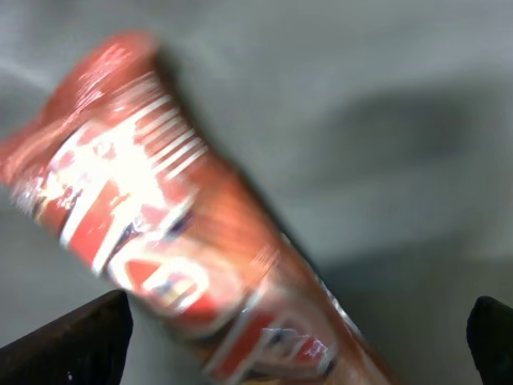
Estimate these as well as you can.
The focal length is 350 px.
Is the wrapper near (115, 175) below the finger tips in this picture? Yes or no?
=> no
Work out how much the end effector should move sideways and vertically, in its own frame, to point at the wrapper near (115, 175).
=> 1.7in left, 1.5in up
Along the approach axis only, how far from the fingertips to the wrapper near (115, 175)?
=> approx. 0.3in
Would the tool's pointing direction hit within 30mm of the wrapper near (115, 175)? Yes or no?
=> no
